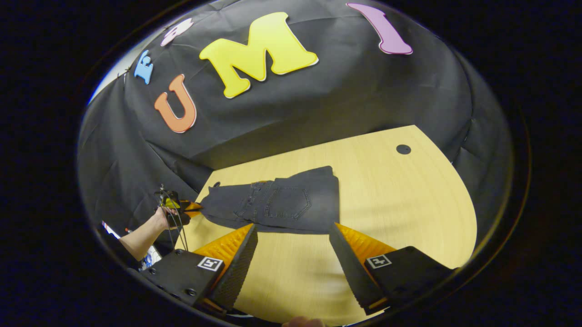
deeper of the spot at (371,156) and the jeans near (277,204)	The spot at (371,156)
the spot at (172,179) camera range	78.1 cm
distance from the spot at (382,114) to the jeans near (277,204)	53.0 cm
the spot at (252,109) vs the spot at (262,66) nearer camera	The spot at (262,66)
